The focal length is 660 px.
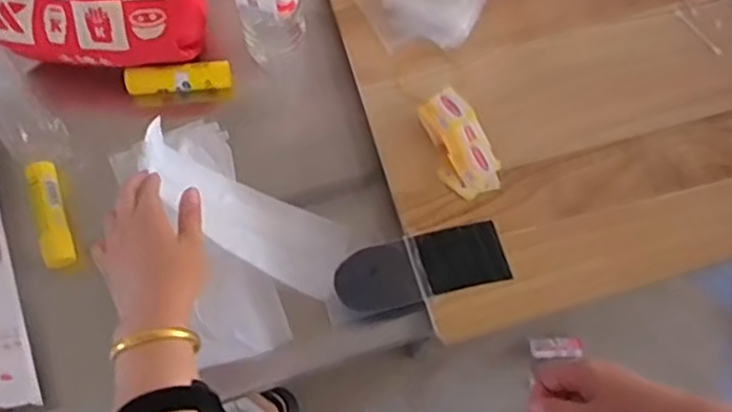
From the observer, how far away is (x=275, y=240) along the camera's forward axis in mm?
683

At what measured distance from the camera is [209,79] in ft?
2.430

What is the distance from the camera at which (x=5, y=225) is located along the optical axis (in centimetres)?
68.3

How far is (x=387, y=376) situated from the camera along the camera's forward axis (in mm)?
1115

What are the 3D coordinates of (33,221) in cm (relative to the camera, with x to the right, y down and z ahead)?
(-34.5, 1.6, 68.9)

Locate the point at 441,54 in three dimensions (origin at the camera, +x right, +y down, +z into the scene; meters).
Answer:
(0.081, -0.164, 0.715)

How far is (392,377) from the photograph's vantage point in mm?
1116

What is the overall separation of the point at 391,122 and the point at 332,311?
203 mm

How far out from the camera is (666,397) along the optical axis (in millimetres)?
498

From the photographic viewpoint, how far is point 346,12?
74.4cm

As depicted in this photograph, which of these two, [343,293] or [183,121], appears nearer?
[343,293]

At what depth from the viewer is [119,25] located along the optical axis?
0.672 meters

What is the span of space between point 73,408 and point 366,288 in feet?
1.030

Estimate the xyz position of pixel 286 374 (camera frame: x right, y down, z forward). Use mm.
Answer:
(-81, 172, 678)

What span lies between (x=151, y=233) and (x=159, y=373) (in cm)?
14.1

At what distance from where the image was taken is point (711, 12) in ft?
2.413

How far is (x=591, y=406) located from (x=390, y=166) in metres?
0.294

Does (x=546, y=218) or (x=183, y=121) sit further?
(x=183, y=121)

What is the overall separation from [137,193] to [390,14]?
0.339 m

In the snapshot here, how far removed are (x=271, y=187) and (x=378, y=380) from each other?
466 mm

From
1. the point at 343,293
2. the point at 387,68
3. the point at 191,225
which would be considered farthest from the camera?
the point at 387,68

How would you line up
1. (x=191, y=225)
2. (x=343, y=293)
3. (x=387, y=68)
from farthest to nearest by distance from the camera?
(x=387, y=68)
(x=343, y=293)
(x=191, y=225)

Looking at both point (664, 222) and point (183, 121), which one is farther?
point (183, 121)
